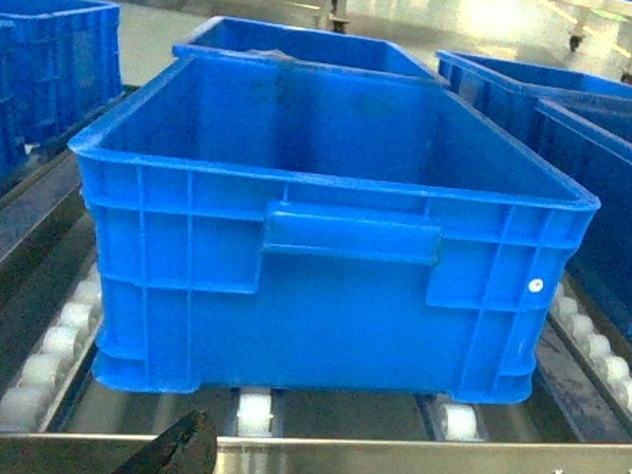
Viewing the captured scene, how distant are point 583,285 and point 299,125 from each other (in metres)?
0.410

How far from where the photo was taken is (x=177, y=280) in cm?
36.2

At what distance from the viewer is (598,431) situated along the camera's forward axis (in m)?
0.390

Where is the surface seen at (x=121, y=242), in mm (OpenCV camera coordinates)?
(-113, 3, 350)

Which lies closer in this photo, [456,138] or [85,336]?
[85,336]

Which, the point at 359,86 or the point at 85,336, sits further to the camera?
the point at 359,86

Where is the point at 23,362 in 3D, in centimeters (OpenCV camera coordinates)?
(-20.5, 9.0, 42.4)

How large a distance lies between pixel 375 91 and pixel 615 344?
433 millimetres

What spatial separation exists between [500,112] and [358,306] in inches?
22.98

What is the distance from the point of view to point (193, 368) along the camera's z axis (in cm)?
39.8

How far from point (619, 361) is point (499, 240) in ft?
0.803

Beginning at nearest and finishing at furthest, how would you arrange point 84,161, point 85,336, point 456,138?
point 84,161 < point 85,336 < point 456,138

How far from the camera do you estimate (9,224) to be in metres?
0.566

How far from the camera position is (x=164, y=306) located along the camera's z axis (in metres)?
0.372

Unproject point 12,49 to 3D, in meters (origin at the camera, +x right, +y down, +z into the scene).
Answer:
(-0.344, -0.213, 0.707)

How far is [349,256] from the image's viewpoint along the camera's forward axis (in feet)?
1.076

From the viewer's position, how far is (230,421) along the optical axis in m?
0.386

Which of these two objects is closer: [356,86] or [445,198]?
[445,198]

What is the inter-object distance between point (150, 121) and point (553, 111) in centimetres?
49.4

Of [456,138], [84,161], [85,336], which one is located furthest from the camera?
[456,138]

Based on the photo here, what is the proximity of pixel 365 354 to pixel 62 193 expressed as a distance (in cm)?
41.3

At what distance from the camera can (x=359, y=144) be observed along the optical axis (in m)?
0.787

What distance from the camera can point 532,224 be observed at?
1.155 feet
